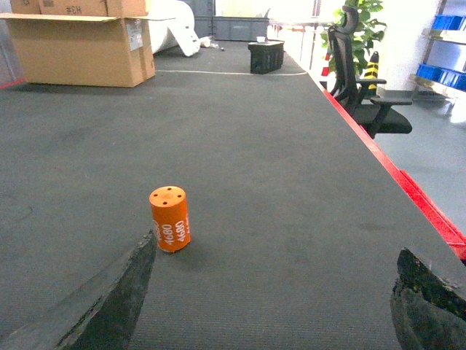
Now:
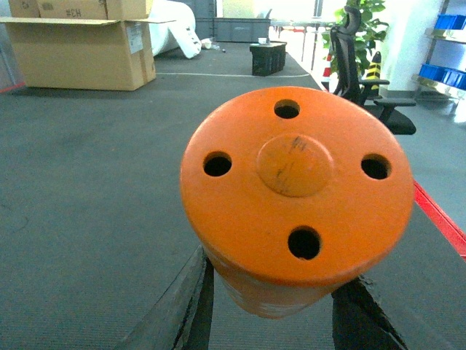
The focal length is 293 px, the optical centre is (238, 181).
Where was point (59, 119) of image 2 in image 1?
[60, 114]
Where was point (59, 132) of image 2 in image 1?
[60, 126]
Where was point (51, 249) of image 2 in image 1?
[55, 235]
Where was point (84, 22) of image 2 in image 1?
[84, 18]
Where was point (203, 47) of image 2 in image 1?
[202, 46]
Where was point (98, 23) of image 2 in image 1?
[98, 20]
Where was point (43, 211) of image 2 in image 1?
[46, 200]
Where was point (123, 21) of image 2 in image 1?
[123, 18]
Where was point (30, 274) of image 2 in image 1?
[35, 258]
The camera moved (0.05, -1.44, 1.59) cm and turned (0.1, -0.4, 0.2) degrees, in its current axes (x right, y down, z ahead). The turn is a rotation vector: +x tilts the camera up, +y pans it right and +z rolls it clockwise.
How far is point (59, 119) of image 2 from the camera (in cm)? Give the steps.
In image 1: (60, 114)
Lens distortion: small
Without the rotation = (60, 114) rotated by (-0.1, 0.4, -0.2) degrees = (63, 115)
Parallax in x = 63 − 59 = 4 px, too small to triangulate
Depth ≈ 85.7 cm
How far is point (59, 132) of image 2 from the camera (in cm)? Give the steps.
In image 1: (60, 126)
Lens distortion: small
Without the rotation = (60, 126) rotated by (-0.1, 0.4, -0.2) degrees = (63, 127)
Parallax in y = 127 − 132 = -5 px, too small to triangulate
Depth ≈ 77.8 cm
